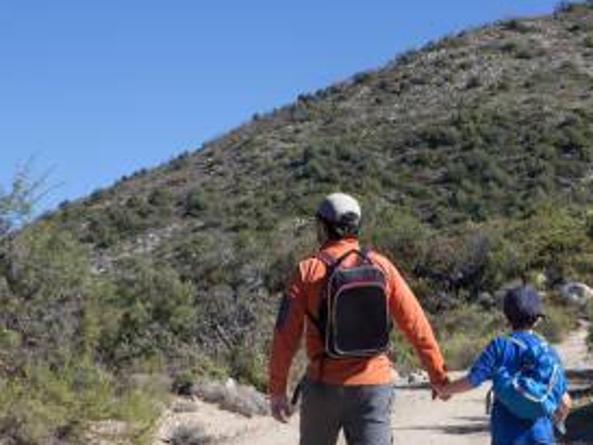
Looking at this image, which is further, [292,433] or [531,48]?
[531,48]

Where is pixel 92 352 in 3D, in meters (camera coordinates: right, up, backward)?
(-2.17, -1.39, -13.84)

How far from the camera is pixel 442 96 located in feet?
185

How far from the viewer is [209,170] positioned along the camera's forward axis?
2156 inches

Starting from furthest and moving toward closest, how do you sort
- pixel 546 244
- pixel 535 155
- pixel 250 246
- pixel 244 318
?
1. pixel 535 155
2. pixel 546 244
3. pixel 250 246
4. pixel 244 318

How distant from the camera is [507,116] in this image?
166 ft

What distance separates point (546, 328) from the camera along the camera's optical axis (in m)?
26.4

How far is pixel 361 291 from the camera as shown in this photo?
644 centimetres

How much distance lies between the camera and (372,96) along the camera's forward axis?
195 feet

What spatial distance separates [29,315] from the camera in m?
12.6

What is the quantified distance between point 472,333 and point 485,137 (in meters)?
22.1

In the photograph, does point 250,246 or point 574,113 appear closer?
point 250,246

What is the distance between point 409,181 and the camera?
46586 millimetres

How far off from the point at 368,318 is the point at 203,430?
8482 mm

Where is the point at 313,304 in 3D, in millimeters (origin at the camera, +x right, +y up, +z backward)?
(89, -422, -6562)

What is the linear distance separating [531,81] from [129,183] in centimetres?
1829

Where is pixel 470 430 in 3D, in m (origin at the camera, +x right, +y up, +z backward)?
(2.05, -2.47, -14.96)

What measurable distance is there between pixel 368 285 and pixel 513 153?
41787 millimetres

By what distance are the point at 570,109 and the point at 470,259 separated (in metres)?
18.8

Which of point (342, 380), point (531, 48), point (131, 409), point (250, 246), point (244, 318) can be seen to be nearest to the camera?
point (342, 380)

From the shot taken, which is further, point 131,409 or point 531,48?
point 531,48

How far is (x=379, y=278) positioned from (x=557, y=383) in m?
1.25

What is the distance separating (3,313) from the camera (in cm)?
1235
